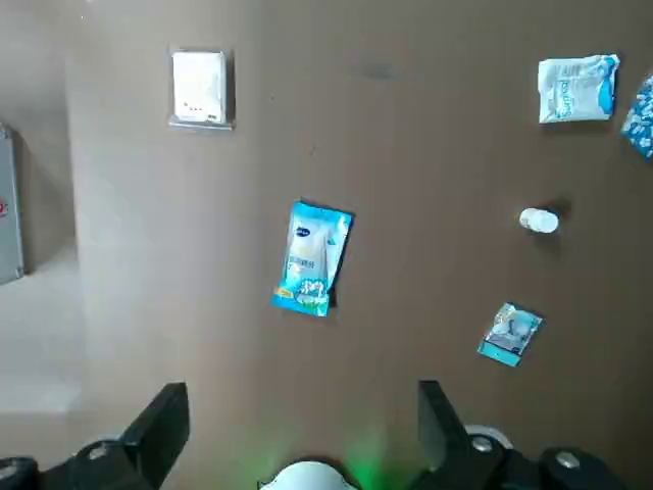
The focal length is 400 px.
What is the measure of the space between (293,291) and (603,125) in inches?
21.54

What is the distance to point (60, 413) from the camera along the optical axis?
2.324 ft

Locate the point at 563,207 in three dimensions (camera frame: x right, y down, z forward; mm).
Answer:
(377, -62, 628)

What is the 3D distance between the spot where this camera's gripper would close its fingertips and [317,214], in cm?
48.4

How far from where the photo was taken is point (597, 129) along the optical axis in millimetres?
603

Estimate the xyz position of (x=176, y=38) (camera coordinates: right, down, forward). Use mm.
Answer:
(-225, -310, 582)

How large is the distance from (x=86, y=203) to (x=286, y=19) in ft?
1.394

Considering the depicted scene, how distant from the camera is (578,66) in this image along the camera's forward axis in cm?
57.9

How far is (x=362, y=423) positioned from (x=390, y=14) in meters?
0.670

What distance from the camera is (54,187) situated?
628 millimetres

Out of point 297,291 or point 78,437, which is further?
point 78,437

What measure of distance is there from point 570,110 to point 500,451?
0.644m

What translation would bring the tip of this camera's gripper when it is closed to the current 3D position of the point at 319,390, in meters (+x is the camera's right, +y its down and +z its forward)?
(-0.005, 0.199, 0.540)

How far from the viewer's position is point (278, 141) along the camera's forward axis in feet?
2.004

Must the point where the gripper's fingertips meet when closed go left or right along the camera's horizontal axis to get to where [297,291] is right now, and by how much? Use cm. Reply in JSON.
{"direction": "left", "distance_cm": 4.1}

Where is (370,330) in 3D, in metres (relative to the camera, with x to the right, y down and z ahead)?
(0.073, 0.142, 0.672)

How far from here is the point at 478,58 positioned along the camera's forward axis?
0.584m

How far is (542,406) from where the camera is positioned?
69.9 centimetres

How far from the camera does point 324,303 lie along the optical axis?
0.649m

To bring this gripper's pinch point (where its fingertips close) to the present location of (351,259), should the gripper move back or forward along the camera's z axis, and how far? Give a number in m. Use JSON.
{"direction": "forward", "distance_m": 0.492}

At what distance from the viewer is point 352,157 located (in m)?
0.615

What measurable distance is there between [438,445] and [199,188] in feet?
1.921

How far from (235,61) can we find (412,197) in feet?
1.116

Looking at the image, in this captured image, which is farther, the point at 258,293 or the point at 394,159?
the point at 258,293

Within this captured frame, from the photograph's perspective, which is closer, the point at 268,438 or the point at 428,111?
the point at 428,111
